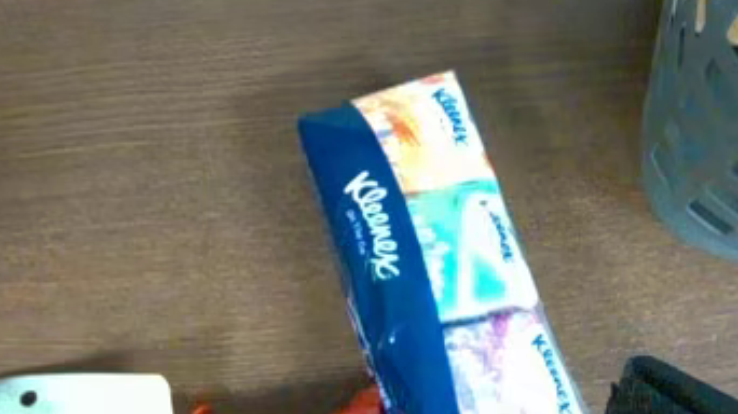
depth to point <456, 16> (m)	0.385
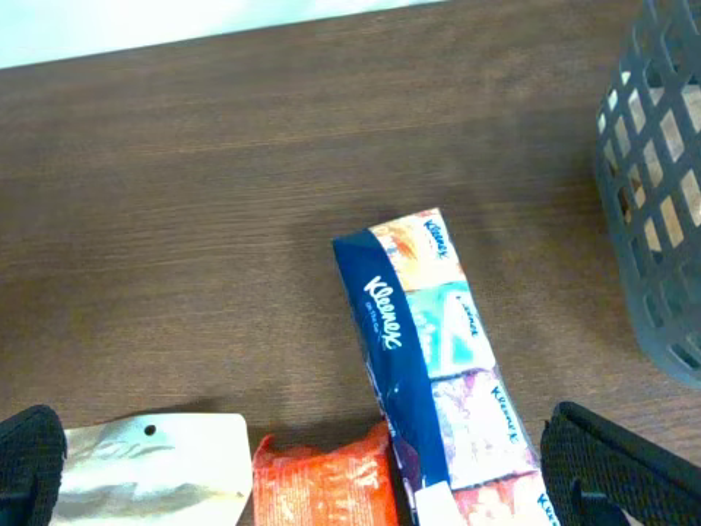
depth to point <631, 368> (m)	0.315
